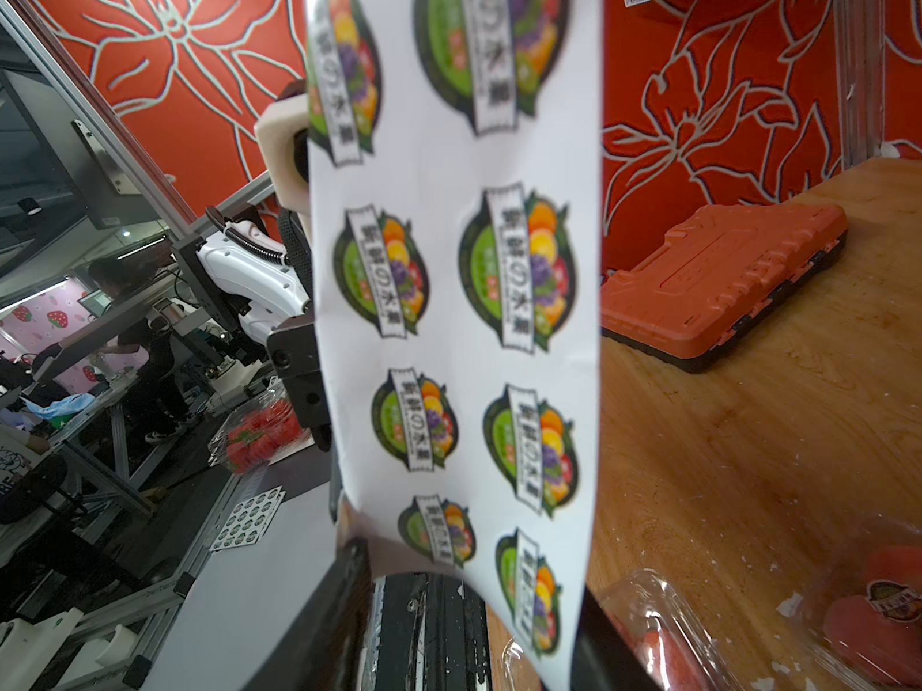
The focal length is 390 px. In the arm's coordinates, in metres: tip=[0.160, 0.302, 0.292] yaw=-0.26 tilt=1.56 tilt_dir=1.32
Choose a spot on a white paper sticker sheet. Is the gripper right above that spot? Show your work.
White paper sticker sheet: pixel (449, 359)
Spot straight below the gripper: (453, 557)
Error right in the image ≈ 0.022 m
Error up in the image ≈ 0.005 m
Image right, in the arm's axes = (cos(yaw), sin(yaw)) = (cos(-0.26), sin(-0.26)) = (0.966, -0.257)
Image up, in the arm's axes = (-sin(yaw), cos(yaw)) = (0.257, 0.966)
Move = error right × image right + error up × image up = 0.022 × (0.966, -0.257) + 0.005 × (0.257, 0.966) = (0.023, -0.001) m
Goal = tip + move = (0.160, 0.302) + (0.023, -0.001) = (0.183, 0.301) m
Distance to move = √(0.023² + (-0.001)²) = 0.023 m
Lined up (within 0.02 m)? 0.023 ≥ 0.02, so no
